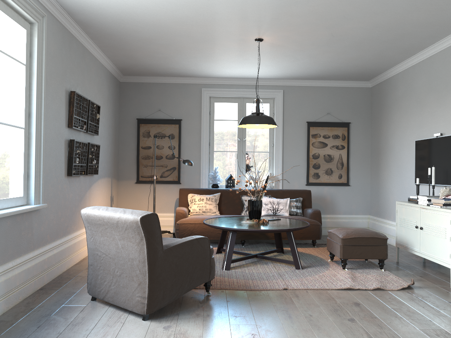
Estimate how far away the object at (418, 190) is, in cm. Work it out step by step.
Edge pixels: (417, 177), (417, 202)
True size: about 29.4 cm
Apparent size = 202 - 177 = 25 px
Focal length: about 390 px
Distance = focal length * true size / apparent size = 390 * 29.4 / 25 = 458.6 cm
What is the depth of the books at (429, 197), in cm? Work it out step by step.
Edge pixels: (417, 197), (439, 196)
True size: about 24.8 cm
Apparent size = sqrt((439 - 417)^2 + (197 - 196)^2) = 22 px
Distance = focal length * true size / apparent size = 390 * 24.8 / 22 = 439.6 cm
